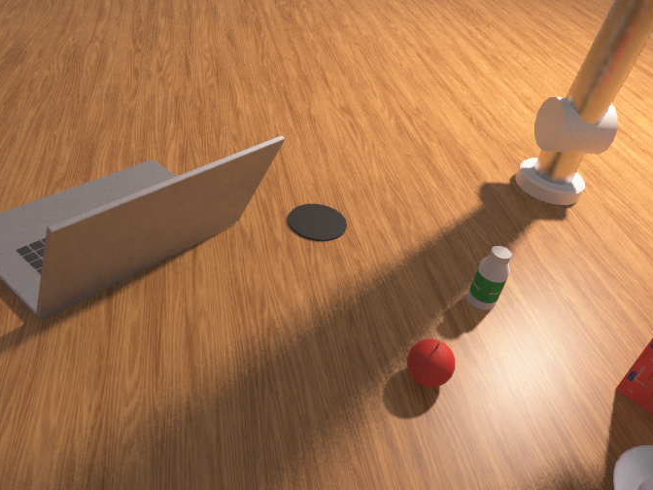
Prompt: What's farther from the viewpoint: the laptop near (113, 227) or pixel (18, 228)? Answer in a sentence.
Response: Between the laptop near (113, 227) and pixel (18, 228), the one lying at greater depth is pixel (18, 228).

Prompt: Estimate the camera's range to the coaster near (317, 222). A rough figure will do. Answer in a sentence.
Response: Looking through the camera, the coaster near (317, 222) is about 102 centimeters away.

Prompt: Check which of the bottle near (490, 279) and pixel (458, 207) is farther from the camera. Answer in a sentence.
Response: Of the bottle near (490, 279) and pixel (458, 207), the more distant from the viewpoint is pixel (458, 207).

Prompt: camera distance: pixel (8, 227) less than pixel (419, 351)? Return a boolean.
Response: False

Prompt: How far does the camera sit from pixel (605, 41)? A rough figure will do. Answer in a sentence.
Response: Relative to the camera, pixel (605, 41) sits at a depth of 101 centimeters.

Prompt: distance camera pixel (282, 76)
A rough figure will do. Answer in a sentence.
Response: Pixel (282, 76) has a depth from the camera of 149 centimeters.

